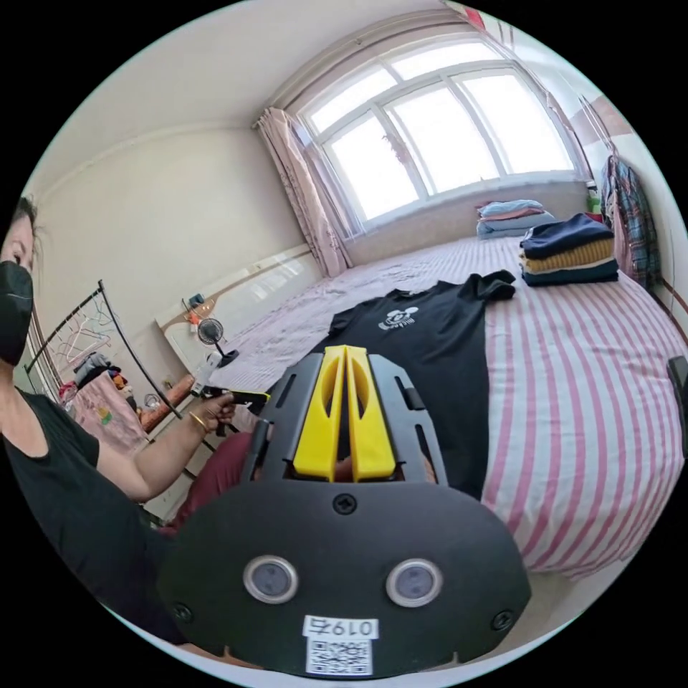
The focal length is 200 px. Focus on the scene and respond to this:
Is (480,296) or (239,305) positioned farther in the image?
(239,305)

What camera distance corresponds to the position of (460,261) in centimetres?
88.2

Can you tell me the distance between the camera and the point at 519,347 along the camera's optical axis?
0.295 metres

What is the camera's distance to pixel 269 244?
6.124 ft

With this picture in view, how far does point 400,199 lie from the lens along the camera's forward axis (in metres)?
1.704

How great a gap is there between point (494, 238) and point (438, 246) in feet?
1.744

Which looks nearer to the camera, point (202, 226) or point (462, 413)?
point (462, 413)

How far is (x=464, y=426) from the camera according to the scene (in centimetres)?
23.8

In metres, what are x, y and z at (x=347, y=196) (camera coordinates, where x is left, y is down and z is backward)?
(-0.007, -1.734, -1.907)

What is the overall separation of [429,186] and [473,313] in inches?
73.50

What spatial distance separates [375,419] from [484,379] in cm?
30.0

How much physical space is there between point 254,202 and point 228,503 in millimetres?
2511

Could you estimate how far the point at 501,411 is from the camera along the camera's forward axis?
226mm

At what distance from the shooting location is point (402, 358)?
43.3 centimetres

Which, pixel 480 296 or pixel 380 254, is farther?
pixel 380 254

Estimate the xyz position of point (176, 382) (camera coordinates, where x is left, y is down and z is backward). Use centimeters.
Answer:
(139.0, 26.4, -127.8)

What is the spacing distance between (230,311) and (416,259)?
1.535 meters

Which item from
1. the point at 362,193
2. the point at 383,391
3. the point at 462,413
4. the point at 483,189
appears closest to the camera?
the point at 383,391

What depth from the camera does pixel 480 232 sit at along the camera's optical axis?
1.039m

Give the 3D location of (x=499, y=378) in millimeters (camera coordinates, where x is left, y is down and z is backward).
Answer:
(-250, 46, -274)

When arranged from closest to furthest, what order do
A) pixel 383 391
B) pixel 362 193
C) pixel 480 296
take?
pixel 383 391
pixel 480 296
pixel 362 193

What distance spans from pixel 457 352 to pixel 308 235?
7.406 ft

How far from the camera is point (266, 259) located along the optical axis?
181.7 centimetres
